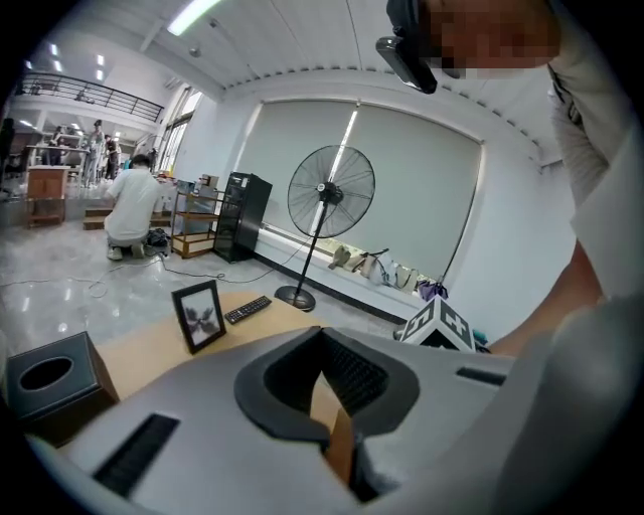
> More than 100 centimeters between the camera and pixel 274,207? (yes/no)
Yes
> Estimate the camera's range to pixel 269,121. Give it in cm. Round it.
About 204 centimeters
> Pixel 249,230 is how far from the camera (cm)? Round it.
About 178 centimeters
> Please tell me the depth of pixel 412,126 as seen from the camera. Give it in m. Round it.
About 1.45 meters
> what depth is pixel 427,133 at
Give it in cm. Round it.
About 140 centimeters
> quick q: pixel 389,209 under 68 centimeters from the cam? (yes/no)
No
